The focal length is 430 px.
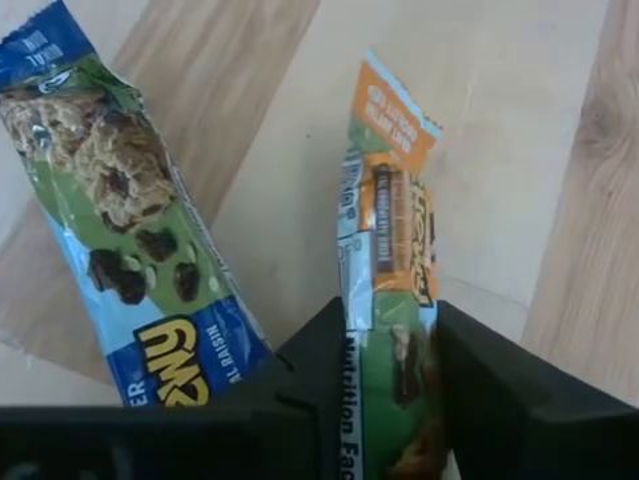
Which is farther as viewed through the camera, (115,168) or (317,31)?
(317,31)

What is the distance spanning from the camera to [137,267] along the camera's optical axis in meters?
0.093

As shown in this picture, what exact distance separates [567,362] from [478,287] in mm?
30

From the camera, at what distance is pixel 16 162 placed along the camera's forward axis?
113 millimetres

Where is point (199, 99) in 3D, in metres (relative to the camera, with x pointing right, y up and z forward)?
(-0.032, 0.038, 0.120)

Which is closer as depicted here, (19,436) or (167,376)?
(19,436)

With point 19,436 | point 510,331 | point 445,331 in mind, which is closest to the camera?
point 19,436

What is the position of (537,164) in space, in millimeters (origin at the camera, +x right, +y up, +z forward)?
(63, 22, 120)

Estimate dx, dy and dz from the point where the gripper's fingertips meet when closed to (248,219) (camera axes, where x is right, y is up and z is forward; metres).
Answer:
(-0.036, 0.025, 0.005)

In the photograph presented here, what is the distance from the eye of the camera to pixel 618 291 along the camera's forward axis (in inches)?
4.46

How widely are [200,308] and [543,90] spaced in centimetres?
11.5

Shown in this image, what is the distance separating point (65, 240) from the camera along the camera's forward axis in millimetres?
93

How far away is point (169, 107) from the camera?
0.389ft

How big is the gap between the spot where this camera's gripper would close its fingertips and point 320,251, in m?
0.024

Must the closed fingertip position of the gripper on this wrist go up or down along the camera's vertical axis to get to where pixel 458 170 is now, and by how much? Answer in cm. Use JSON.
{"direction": "up", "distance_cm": 3.9}

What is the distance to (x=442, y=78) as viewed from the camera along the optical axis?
125mm

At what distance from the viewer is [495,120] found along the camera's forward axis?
0.403 ft

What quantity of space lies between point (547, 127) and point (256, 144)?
0.279ft

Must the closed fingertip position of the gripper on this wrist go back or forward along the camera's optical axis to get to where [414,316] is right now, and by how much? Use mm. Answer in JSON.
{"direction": "back", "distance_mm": 28}

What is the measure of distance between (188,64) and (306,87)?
33mm

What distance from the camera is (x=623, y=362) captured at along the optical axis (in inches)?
4.30

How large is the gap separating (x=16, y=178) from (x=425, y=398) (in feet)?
0.362

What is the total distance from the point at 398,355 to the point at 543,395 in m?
0.026

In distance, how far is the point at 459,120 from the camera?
12.2cm

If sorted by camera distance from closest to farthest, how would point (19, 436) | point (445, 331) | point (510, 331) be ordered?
point (19, 436) → point (445, 331) → point (510, 331)

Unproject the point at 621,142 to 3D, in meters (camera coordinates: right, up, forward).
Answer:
(0.091, 0.029, 0.124)
